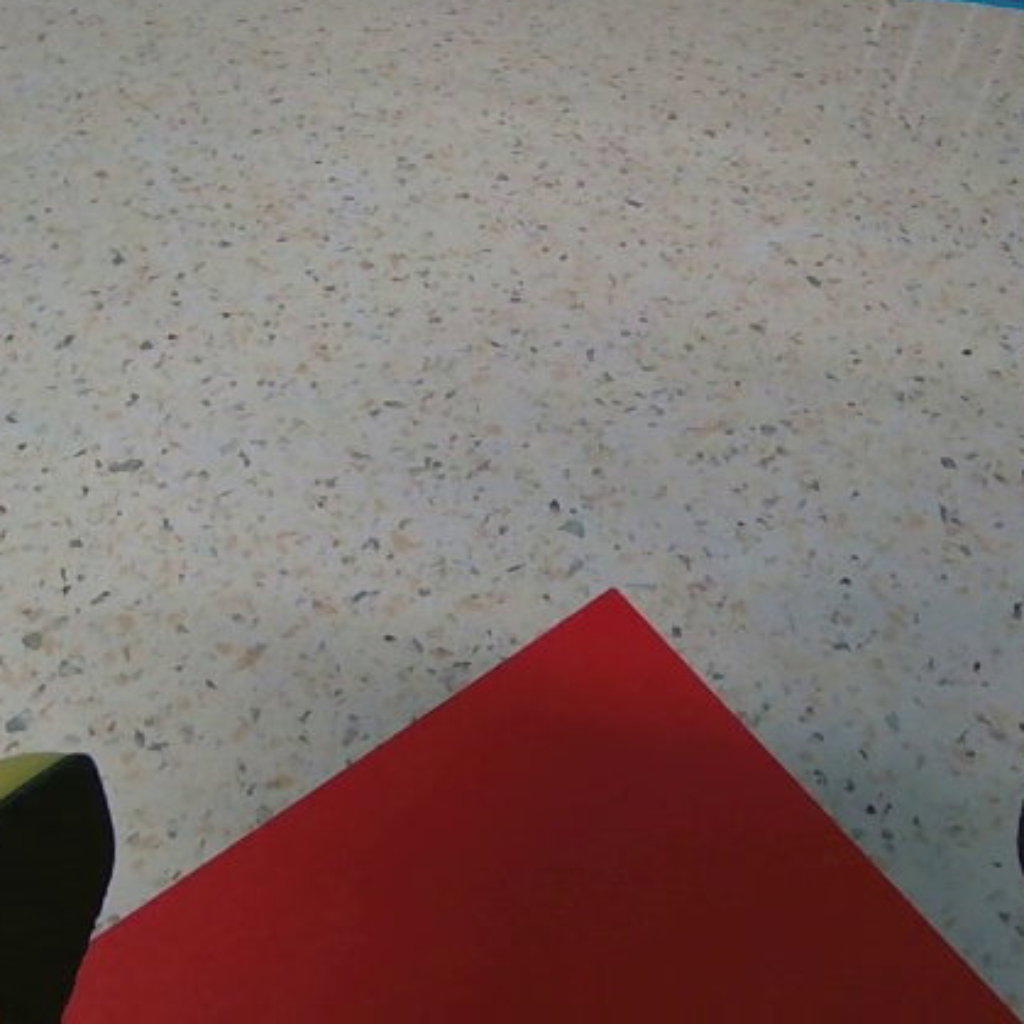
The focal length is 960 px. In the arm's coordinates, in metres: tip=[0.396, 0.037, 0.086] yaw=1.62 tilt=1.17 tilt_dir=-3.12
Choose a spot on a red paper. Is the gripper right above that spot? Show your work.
Red paper: pixel (580, 846)
Where the gripper would land: (542, 985)
Offset right in the image ≈ 0.006 m
Offset up in the image ≈ 0.022 m
Image right, in the arm's axes = (cos(yaw), sin(yaw)) = (cos(1.62), sin(1.62)) = (-0.049, 0.999)
Image up, in the arm's axes = (-sin(yaw), cos(yaw)) = (-0.999, -0.049)
Move = offset right × image right + offset up × image up = 0.006 × (-0.049, 0.999) + 0.022 × (-0.999, -0.049) = (-0.022, 0.005) m
New position = tip + move = (0.396, 0.037) + (-0.022, 0.005) = (0.374, 0.042) m
Length of the move = √((-0.022)² + 0.005²) = 0.023 m
Lined up (within 0.02 m)? 0.023 ≥ 0.02, so no
